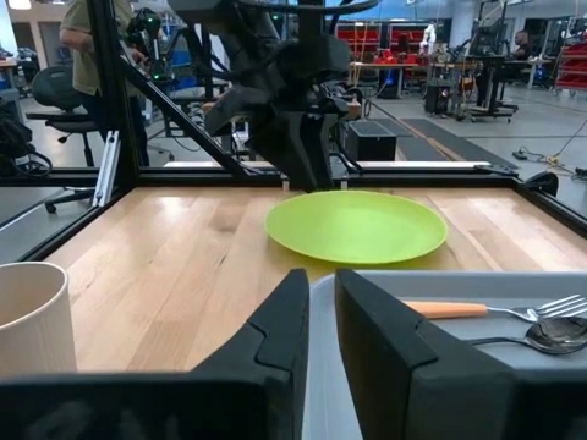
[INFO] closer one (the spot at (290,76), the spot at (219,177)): spot at (290,76)
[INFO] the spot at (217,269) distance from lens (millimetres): 474
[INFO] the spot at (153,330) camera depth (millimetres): 367
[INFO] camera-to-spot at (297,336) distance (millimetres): 67
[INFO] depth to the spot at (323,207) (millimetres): 646
